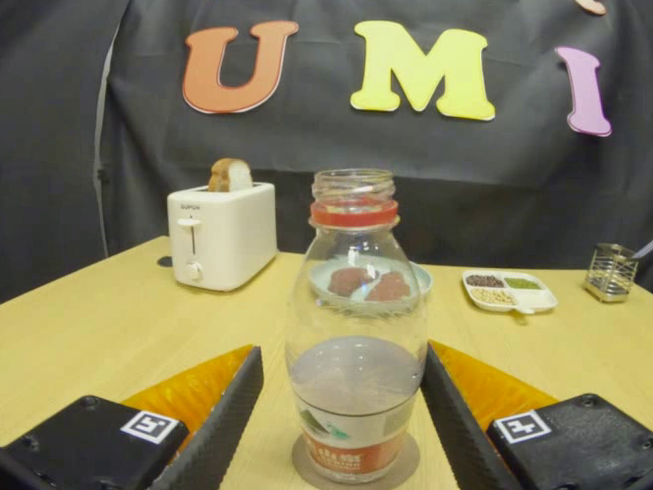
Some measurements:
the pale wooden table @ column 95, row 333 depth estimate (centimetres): 30.0
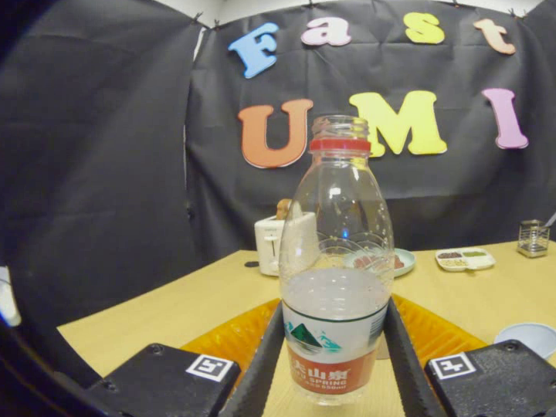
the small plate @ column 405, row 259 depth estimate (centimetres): 60.1
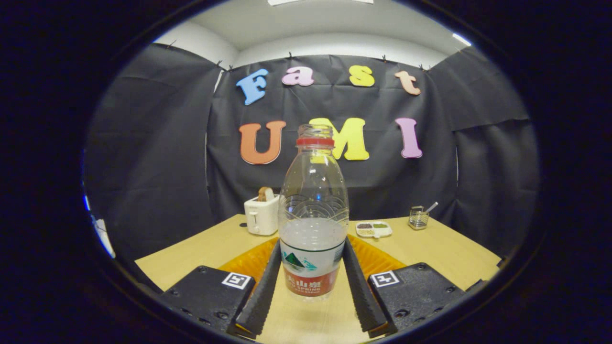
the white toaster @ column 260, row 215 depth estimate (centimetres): 59.2
